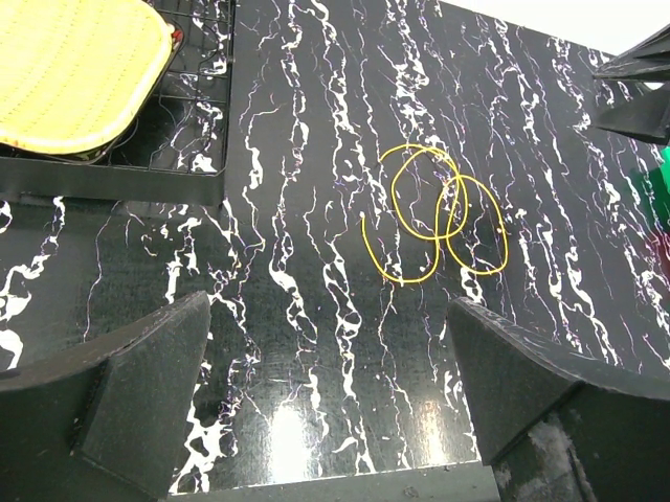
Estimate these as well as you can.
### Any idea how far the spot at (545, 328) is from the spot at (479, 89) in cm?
37.4

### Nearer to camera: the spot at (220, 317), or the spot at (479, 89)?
spot at (220, 317)

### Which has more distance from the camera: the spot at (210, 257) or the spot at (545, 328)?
spot at (545, 328)

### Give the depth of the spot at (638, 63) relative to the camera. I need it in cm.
40.7

